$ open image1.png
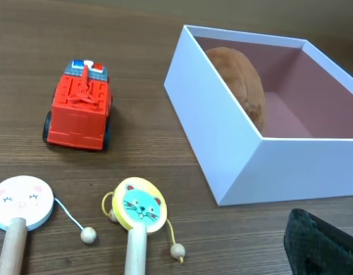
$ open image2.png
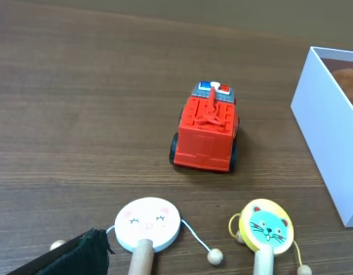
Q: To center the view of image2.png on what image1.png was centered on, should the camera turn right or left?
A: Right.
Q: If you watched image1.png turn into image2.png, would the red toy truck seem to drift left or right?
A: Right.
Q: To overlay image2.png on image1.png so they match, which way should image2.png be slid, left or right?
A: Left.
